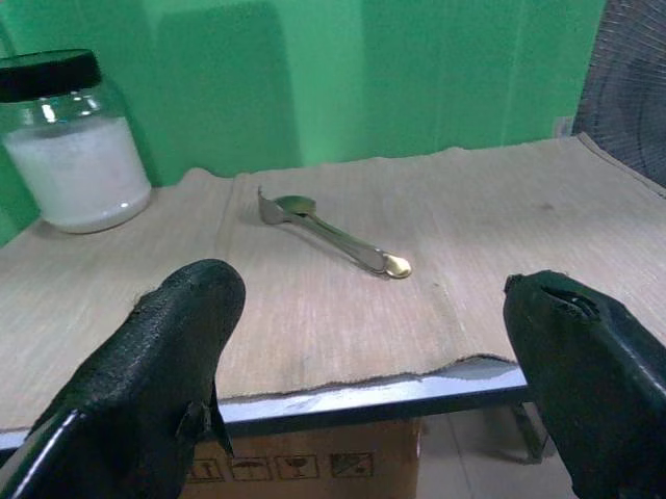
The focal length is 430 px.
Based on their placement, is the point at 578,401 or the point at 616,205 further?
the point at 616,205

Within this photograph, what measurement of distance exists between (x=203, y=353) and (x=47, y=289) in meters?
0.336

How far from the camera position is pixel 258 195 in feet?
1.411

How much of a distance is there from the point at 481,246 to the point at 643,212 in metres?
0.162

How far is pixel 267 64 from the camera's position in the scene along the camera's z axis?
0.447 m

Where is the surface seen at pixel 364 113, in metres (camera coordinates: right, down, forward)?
(0.033, -0.157, 0.484)

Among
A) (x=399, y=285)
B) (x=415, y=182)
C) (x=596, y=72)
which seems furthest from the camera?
(x=596, y=72)

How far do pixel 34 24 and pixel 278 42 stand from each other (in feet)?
0.773

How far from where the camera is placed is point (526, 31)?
449mm

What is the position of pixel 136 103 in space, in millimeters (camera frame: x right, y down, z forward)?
(-217, -160, 455)

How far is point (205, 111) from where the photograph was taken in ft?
1.528

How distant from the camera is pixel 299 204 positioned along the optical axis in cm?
42.6

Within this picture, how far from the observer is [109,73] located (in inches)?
17.19

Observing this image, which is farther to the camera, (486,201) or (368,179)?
(368,179)

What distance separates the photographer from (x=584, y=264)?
319mm

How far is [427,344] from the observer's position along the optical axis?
0.857 feet

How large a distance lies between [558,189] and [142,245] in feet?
1.341

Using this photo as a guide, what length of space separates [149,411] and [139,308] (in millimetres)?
19

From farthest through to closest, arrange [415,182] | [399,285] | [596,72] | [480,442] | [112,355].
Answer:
[480,442] → [596,72] → [415,182] → [399,285] → [112,355]

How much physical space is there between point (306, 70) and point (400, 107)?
0.114 metres

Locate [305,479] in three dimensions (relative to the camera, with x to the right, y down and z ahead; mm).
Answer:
(-37, 276, 503)

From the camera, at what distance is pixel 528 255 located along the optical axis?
333 mm

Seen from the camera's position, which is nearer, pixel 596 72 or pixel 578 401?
pixel 578 401
